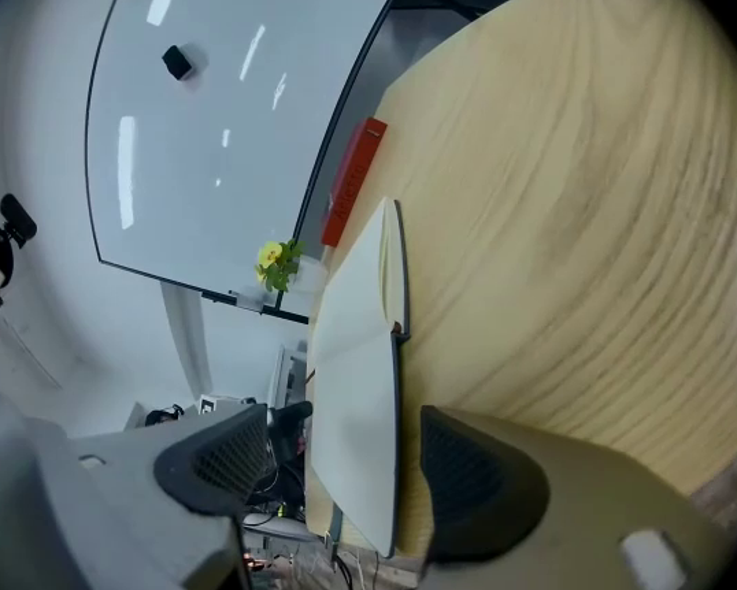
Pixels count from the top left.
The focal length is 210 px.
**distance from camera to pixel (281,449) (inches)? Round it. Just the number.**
10

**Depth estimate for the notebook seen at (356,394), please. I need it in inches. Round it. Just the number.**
6

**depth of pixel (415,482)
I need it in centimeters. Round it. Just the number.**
10

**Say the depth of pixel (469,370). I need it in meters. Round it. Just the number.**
0.10

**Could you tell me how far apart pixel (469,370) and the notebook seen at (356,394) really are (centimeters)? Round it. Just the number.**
8

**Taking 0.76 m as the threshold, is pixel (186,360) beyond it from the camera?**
Yes

